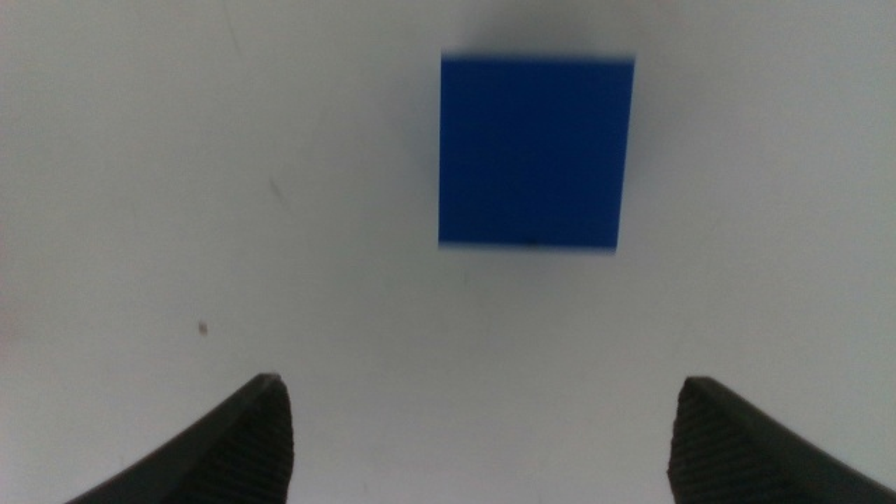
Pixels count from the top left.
> Measured side to side, is the blue cube @ x=534, y=109 larger than 3 centimeters?
Yes.
> Where along the depth axis is the blue cube @ x=534, y=109, counting from the camera? I need it in centimetres. Just the number.
16.8
